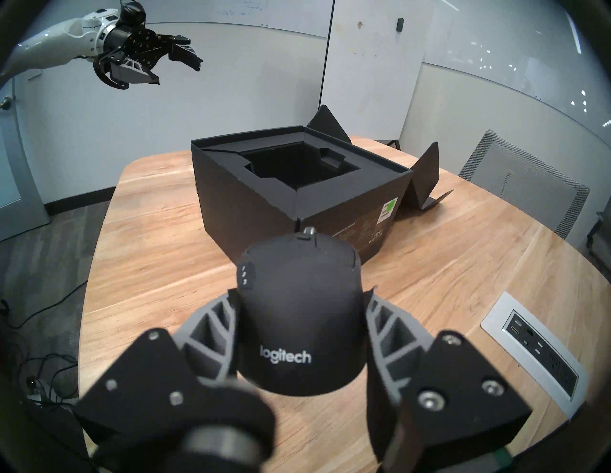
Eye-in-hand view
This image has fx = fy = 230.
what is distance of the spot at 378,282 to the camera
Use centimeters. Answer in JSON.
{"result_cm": 34.3}
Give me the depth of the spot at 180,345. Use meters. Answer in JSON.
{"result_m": 0.069}
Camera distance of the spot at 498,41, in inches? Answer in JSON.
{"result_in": 59.7}
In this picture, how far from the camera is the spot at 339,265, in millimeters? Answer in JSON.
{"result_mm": 104}
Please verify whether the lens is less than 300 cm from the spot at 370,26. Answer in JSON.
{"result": true}
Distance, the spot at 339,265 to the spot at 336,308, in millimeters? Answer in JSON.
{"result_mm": 19}
